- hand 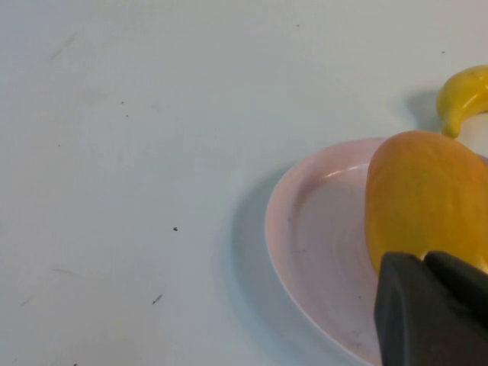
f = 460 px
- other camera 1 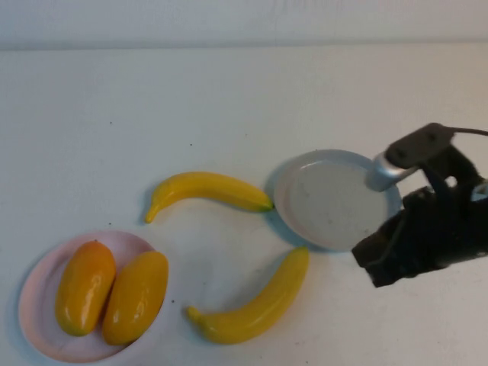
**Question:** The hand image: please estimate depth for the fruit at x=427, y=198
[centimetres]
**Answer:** about 22.0 centimetres

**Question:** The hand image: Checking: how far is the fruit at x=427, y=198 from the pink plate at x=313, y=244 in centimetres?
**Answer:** about 7.7 centimetres

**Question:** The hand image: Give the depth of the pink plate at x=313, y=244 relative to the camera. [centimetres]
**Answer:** about 27.5 centimetres

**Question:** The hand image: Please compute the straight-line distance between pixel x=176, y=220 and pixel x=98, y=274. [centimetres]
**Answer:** about 5.8 centimetres

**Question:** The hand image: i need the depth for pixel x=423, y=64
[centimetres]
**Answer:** about 45.2 centimetres

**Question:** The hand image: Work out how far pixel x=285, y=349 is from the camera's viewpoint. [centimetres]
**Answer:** about 22.8 centimetres

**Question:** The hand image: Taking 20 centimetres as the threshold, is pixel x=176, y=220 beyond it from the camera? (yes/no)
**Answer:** yes

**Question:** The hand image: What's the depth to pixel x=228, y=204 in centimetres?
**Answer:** about 30.4 centimetres

